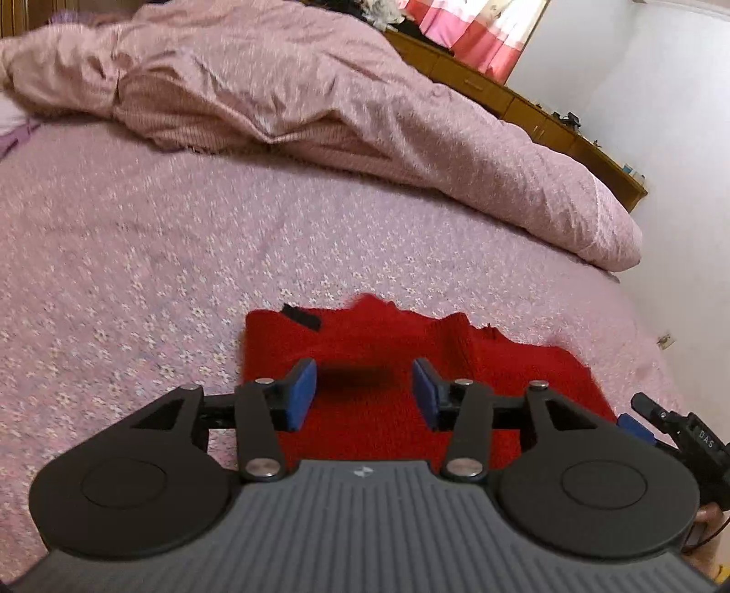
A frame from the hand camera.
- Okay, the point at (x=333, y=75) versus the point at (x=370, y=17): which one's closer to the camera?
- The point at (x=333, y=75), by the look of it.
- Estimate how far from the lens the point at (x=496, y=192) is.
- Somewhere near 63.9 centimeters.
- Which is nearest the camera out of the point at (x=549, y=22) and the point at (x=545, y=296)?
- The point at (x=545, y=296) is in front.
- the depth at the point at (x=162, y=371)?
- I'd say 23.2 centimeters.
